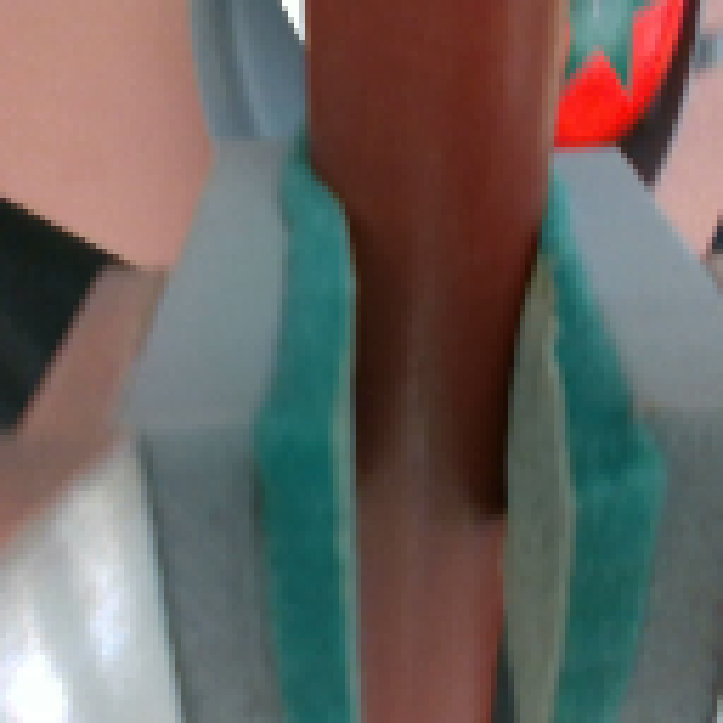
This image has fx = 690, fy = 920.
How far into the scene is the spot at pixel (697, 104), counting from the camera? Around 22.1 cm.
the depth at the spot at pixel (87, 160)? Around 21.3 cm.
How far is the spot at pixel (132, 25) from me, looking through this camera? Around 20.4 cm.
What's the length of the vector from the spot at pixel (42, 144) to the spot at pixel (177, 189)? Around 4.1 cm.
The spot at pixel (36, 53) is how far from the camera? Around 20.4 cm.
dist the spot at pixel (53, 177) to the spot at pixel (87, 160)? Around 1.1 cm.
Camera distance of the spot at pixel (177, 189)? Around 21.8 cm.
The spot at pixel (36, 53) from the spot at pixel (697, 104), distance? Around 20.3 cm.
